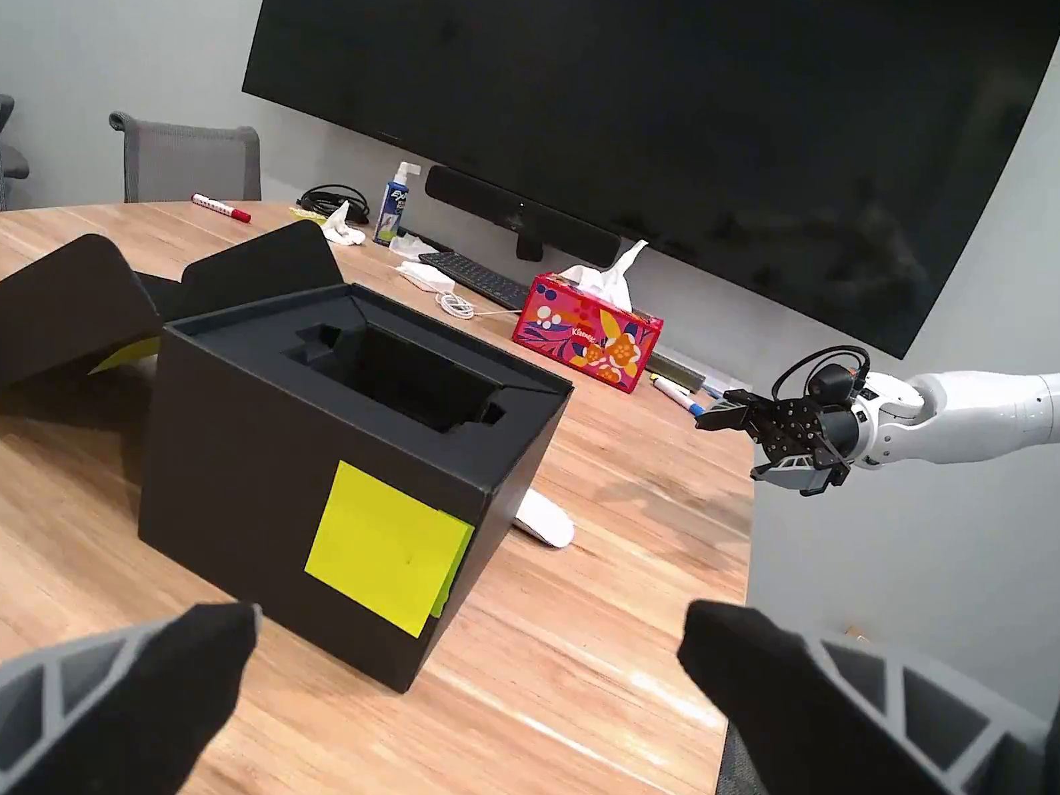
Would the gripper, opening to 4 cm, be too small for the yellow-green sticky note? yes
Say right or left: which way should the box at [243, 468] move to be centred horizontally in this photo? right
